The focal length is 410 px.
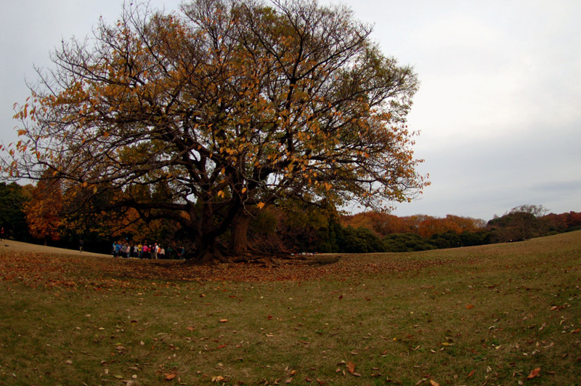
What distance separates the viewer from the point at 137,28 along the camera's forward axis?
1403cm

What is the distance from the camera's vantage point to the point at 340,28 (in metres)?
15.7

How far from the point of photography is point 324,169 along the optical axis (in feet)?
45.3

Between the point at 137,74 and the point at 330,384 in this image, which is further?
the point at 137,74

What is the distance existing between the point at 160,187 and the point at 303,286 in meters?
9.96

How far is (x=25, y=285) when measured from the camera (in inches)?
420

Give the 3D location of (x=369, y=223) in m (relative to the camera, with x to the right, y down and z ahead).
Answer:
(11.77, 4.52, 61.69)

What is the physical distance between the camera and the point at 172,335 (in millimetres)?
8081

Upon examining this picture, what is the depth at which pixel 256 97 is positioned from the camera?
1424cm

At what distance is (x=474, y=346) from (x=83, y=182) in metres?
10.6

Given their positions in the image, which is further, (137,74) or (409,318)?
(137,74)

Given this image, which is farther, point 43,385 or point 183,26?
point 183,26

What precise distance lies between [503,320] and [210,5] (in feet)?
49.5

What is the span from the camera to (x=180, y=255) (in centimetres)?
3941

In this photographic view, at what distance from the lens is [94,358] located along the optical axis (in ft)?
22.8

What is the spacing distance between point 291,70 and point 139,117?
579 cm

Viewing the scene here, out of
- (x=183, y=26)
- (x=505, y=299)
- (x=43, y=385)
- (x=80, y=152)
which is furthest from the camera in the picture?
(x=183, y=26)

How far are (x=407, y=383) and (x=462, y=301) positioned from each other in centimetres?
421

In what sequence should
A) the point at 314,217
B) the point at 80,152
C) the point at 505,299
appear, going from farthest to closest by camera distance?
the point at 314,217
the point at 80,152
the point at 505,299

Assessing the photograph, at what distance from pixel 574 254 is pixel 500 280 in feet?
17.3

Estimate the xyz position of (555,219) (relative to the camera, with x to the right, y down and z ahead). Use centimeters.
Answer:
(3515, 344, 5435)

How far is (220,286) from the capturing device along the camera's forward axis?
13.2m

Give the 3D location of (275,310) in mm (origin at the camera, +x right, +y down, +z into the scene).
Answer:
(-354, 2810, 10036)
